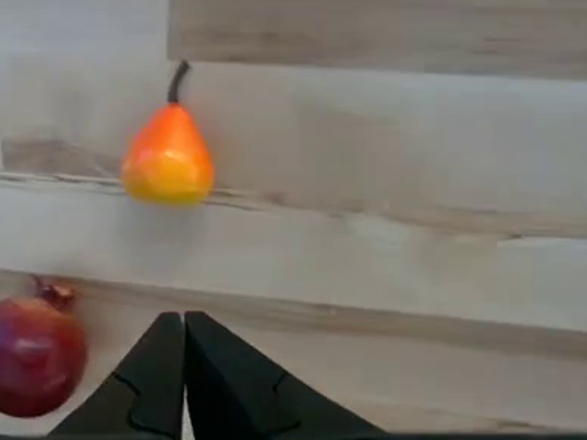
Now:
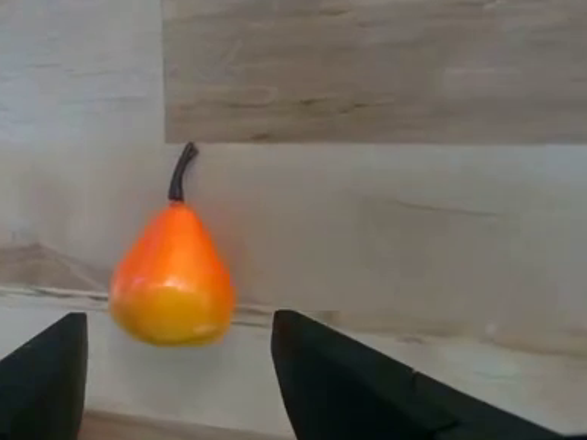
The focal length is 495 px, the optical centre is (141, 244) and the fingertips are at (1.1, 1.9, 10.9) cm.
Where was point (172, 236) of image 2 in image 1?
[170, 125]
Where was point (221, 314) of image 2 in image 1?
[204, 184]
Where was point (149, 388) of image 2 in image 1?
[144, 255]
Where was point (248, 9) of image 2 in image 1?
out of view
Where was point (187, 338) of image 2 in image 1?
[182, 194]
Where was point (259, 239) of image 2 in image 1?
[231, 137]
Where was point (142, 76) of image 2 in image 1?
[151, 7]
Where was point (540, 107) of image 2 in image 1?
[424, 44]
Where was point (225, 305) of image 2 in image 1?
[208, 175]
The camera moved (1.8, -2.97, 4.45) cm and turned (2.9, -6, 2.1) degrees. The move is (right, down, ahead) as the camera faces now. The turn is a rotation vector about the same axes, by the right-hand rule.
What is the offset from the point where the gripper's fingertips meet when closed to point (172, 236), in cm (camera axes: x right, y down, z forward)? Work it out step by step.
Same point in image 1: (170, 125)
Lens distortion: small
With the camera's turn undone = (170, 125) rotated by (-2.9, 6, -2.1) degrees = (218, 148)
Parallax in y = 148 - 236 = -88 px
Pixels from centre = 148 - 244 = -96 px
Depth = (focal length · move down - pixels from centre · move ahead) / parallax = (495 · (-2.97) - (-96) · 4.45) / (-88) = (-1470.15 - (-427.2)) / (-88) = -1042.95 / (-88) = 11.9 cm
Right of the camera = (x - centre x) · depth / focal length = (172 - 141) · 11.9 / 495 = 0.7 cm
Down from the camera = (y - centre y) · depth / focal length = (236 - 244) · 11.9 / 495 = -0.2 cm
Offset = (right, down, depth) - fingertips = (0.7, -0.2, 11.9) - (1.1, 1.9, 10.9) = (-0.4, -2.1, 1.0) cm
Between the fingers? no
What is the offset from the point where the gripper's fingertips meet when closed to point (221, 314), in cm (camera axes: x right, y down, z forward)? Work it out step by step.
Same point in image 1: (204, 184)
Lens distortion: small
With the camera's turn undone = (204, 184) rotated by (-2.9, 6, -2.1) degrees = (255, 205)
Parallax in y = 205 - 314 = -109 px
Pixels from centre = 205 - 244 = -39 px
Depth = (focal length · move down - pixels from centre · move ahead) / parallax = (495 · (-2.97) - (-39) · 4.45) / (-109) = (-1470.15 - (-173.55)) / (-109) = -1296.6 / (-109) = 11.9 cm
Right of the camera = (x - centre x) · depth / focal length = (221 - 141) · 11.9 / 495 = 1.9 cm
Down from the camera = (y - centre y) · depth / focal length = (314 - 244) · 11.9 / 495 = 1.7 cm
Offset = (right, down, depth) - fingertips = (1.9, 1.7, 11.9) - (1.1, 1.9, 10.9) = (0.8, -0.2, 1.0) cm
Between the fingers? maybe
